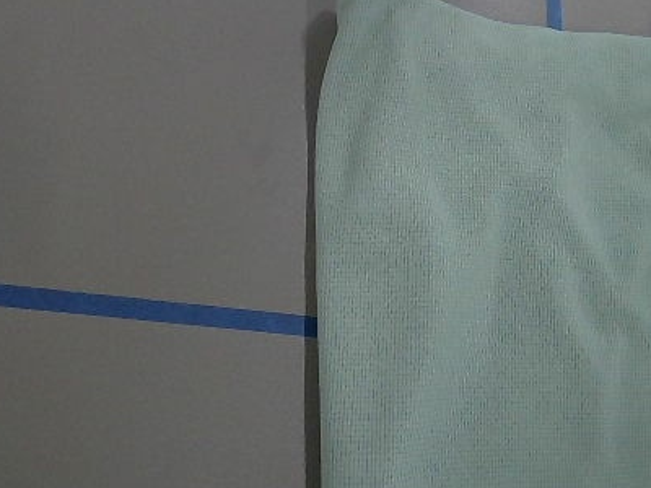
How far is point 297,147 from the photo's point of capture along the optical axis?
0.39 meters

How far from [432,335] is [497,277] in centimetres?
5.1

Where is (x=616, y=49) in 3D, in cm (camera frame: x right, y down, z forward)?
(17.5, -11.8, 46.7)

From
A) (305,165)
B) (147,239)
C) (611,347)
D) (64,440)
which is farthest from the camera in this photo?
(611,347)

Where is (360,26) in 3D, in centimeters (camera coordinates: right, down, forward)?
(1.9, -11.7, 40.5)

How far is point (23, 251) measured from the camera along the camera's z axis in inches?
13.25

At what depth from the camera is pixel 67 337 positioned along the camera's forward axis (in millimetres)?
335

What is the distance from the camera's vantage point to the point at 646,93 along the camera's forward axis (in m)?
0.47

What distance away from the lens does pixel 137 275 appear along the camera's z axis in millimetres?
350

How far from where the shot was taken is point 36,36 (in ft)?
1.17

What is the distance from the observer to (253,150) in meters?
0.38

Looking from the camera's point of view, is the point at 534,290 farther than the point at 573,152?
No

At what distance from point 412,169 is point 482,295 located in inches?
2.91

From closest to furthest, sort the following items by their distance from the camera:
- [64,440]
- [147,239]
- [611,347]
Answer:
[64,440]
[147,239]
[611,347]

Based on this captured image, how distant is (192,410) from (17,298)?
9.4 cm

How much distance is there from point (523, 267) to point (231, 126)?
171mm

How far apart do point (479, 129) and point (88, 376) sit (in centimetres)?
24.2

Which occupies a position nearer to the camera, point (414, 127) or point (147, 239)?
point (147, 239)

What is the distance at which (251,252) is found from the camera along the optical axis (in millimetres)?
369

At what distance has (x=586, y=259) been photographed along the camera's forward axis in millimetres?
426

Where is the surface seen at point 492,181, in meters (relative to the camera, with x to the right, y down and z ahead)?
(0.090, -0.034, 0.418)

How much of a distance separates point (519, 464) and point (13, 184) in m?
0.28

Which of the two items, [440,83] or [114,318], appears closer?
[114,318]
